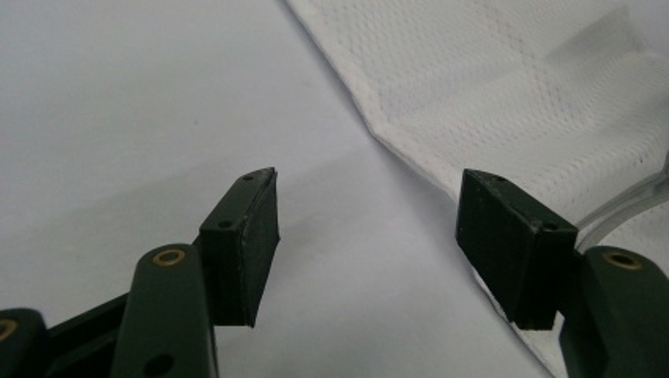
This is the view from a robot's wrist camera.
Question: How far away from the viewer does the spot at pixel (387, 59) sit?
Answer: About 187 millimeters from the camera.

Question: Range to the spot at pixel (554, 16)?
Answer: About 256 millimeters from the camera.

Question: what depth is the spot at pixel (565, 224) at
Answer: I'd estimate 74 millimeters.

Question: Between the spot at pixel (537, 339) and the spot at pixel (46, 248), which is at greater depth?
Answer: The spot at pixel (537, 339), I'd say.

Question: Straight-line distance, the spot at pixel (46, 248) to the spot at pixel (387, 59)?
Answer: Roughly 173 millimeters in a straight line.

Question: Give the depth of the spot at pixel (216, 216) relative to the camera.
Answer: 77 millimeters or so.

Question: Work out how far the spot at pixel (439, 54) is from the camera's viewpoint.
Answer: Estimated at 200 millimeters.

